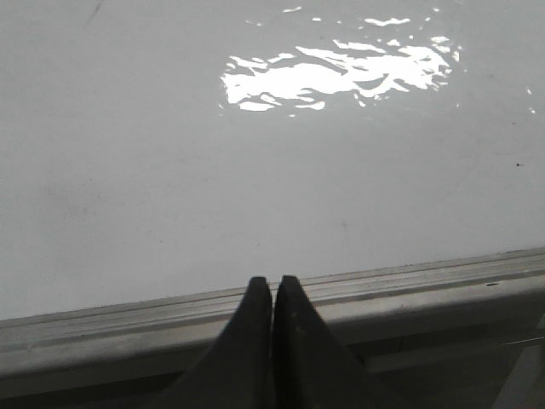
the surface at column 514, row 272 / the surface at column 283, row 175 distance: 4 in
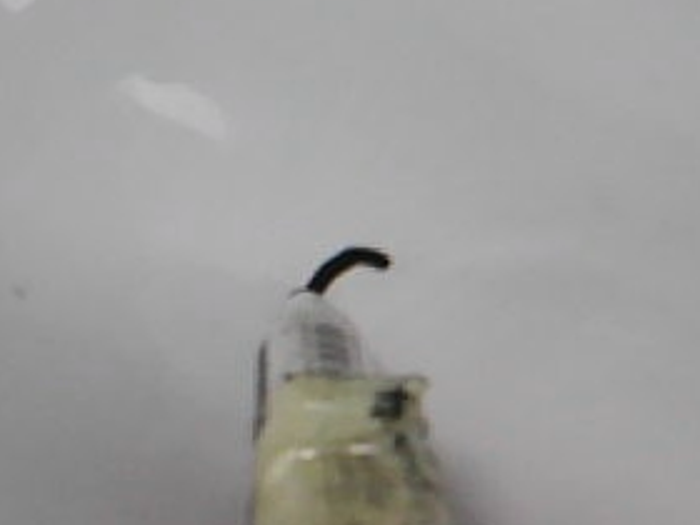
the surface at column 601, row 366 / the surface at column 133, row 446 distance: 3 in
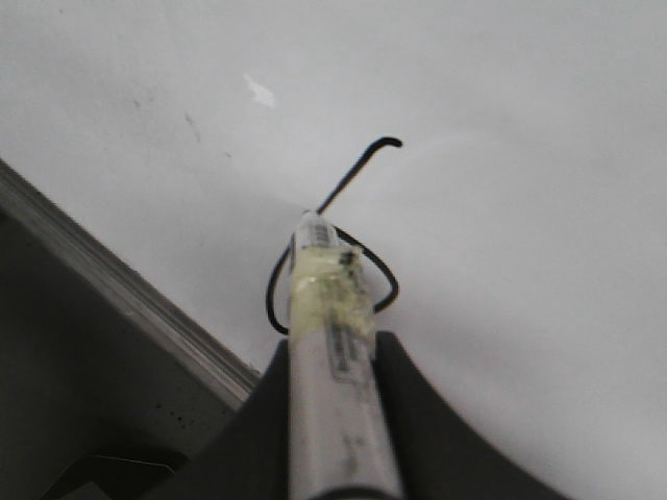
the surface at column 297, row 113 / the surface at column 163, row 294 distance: 4 in
